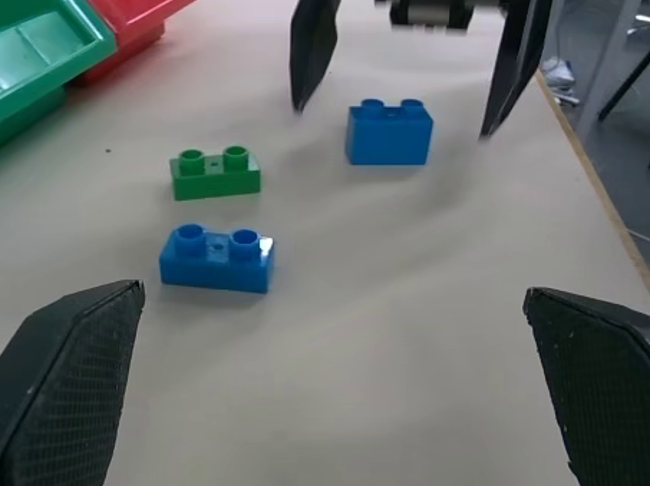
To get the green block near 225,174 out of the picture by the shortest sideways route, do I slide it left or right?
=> Left
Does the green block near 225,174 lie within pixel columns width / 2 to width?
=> No
